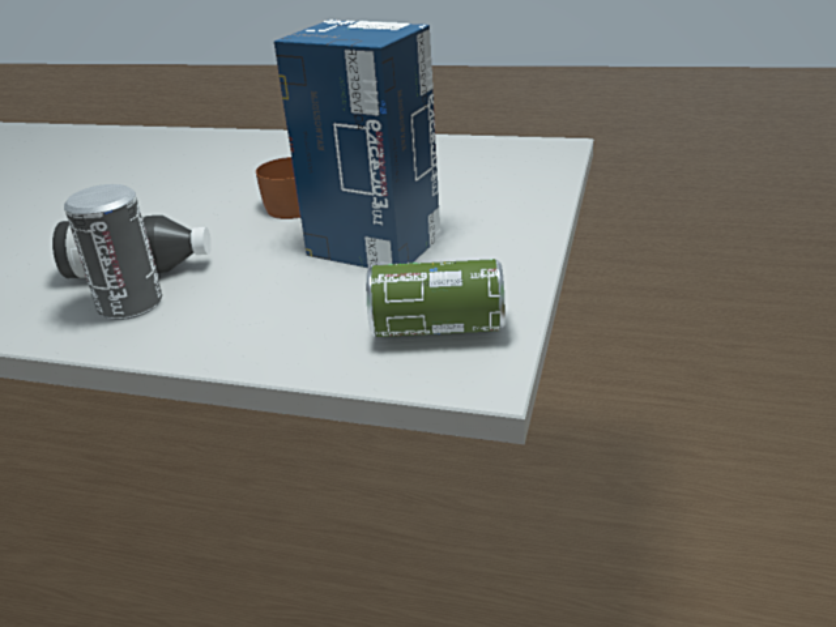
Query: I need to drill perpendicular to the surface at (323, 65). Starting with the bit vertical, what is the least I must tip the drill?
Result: 90°
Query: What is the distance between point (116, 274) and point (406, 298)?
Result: 11.5 inches
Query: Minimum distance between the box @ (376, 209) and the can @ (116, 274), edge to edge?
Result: 6.3 inches
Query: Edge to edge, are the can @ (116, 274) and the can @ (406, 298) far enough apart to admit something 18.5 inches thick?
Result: no
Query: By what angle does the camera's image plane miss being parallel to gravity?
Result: 31°
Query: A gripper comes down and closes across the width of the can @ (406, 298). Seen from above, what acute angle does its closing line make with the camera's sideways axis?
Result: 88°
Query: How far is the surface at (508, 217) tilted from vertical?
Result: 90°
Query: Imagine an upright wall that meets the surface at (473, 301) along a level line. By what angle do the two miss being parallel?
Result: 23°
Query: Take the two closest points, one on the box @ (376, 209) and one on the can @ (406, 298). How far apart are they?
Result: 3.0 inches
